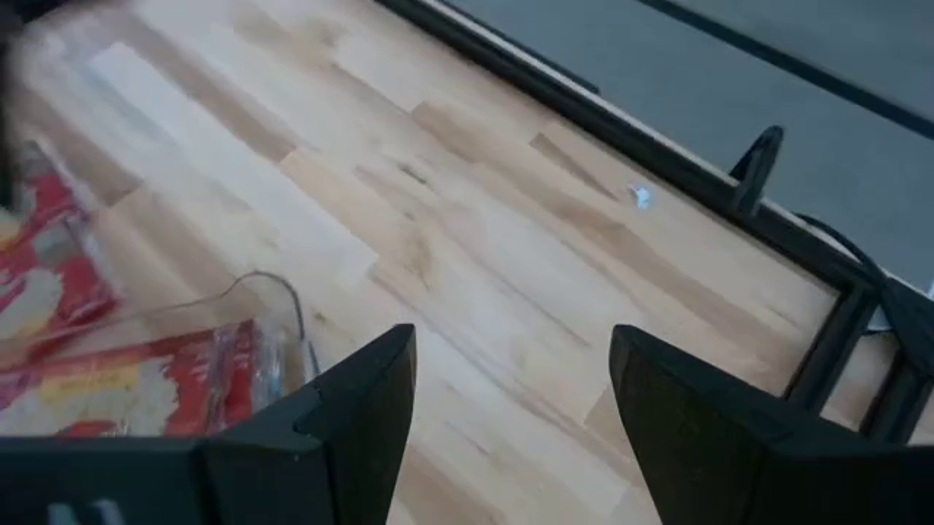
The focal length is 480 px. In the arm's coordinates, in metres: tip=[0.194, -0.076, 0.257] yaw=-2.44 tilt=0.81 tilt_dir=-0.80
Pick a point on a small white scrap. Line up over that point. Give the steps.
Small white scrap: pixel (639, 191)
Spot straight below the gripper: (512, 450)
Gap right in the picture ≈ 0.124 m
Gap up in the picture ≈ 0.224 m
Picture right, in the arm's axes = (cos(yaw), sin(yaw)) = (cos(-2.44), sin(-2.44)) = (-0.764, -0.645)
Picture up, in the arm's axes = (-sin(yaw), cos(yaw)) = (0.645, -0.764)
Move = gap right × picture right + gap up × picture up = 0.124 × (-0.764, -0.645) + 0.224 × (0.645, -0.764) = (0.050, -0.251) m
Goal = tip + move = (0.194, -0.076) + (0.050, -0.251) = (0.244, -0.327) m
Distance to move = √(0.050² + (-0.251)²) = 0.256 m
Lined up to begin with (within 0.02 m)? 0.256 ≥ 0.02, so no
